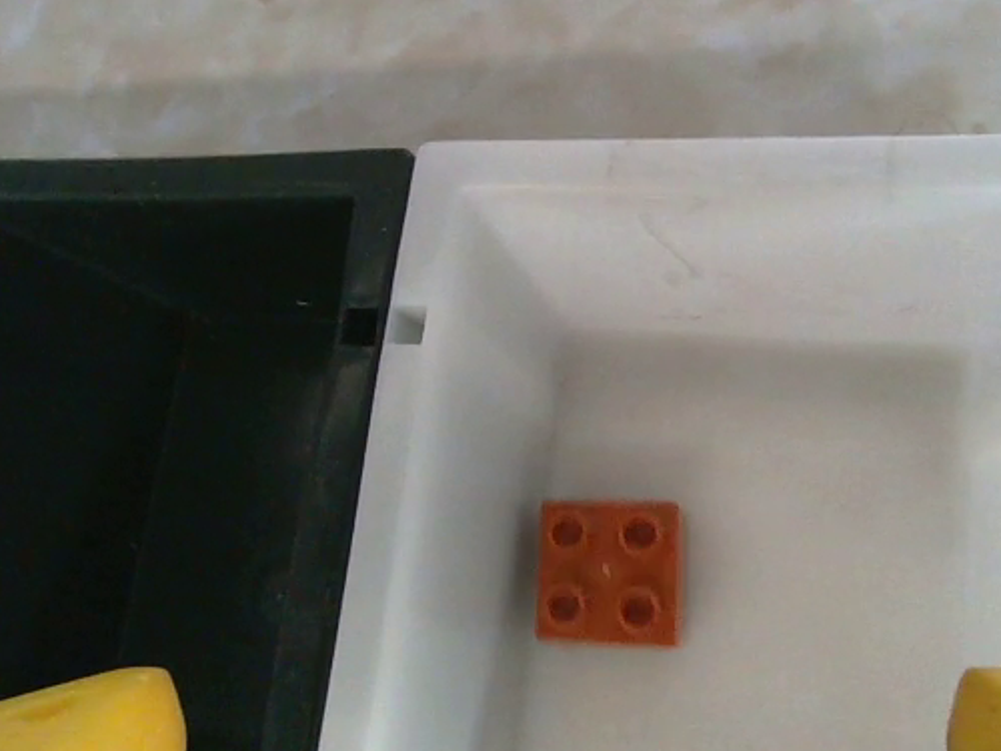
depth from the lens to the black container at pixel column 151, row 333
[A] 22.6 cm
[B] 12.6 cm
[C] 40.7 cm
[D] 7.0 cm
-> [A]
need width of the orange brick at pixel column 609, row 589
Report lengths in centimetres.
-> 3.1 cm
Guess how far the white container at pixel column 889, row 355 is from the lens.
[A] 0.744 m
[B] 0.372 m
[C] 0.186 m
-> [C]
